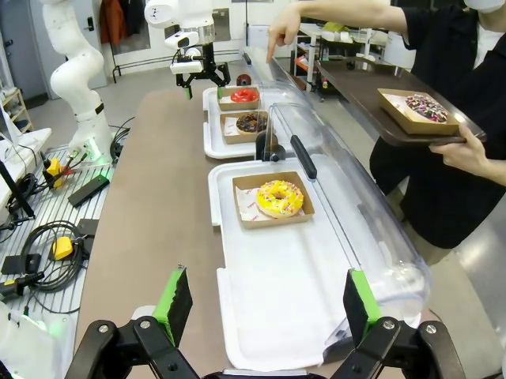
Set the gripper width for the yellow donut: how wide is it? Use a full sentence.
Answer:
The width of the yellow donut is 0.090m.
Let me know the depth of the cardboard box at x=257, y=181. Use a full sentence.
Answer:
The cardboard box at x=257, y=181 sits 0.617m from the camera.
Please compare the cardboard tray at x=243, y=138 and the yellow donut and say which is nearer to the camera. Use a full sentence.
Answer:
In the depth comparison of the cardboard tray at x=243, y=138 and the yellow donut, the closer one is the yellow donut.
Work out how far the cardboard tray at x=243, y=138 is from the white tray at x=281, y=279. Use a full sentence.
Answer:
The Euclidean distance from the cardboard tray at x=243, y=138 to the white tray at x=281, y=279 measures 0.419m.
